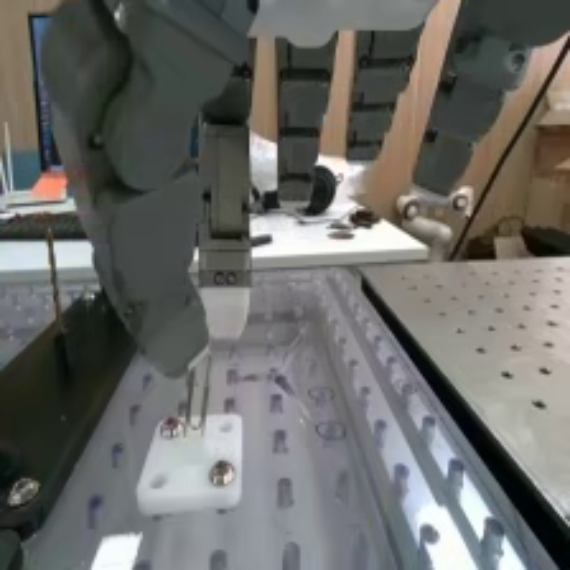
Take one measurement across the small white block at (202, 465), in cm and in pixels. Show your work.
Real size ~ 3.9 cm
Edge pixels: (146, 465), (240, 465)
Size in the image = 240 - 146 = 94 px
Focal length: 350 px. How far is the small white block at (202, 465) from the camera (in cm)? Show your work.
Distance from the camera = focal length * real size / size in the image = 350 * 3.9 / 94 = 14.5 cm
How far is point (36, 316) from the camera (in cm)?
28.8
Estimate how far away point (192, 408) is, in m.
0.167
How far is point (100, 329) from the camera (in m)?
0.243
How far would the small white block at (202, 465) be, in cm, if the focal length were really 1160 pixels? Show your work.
Distance from the camera = focal length * real size / size in the image = 1160 * 3.9 / 94 = 48.1 cm
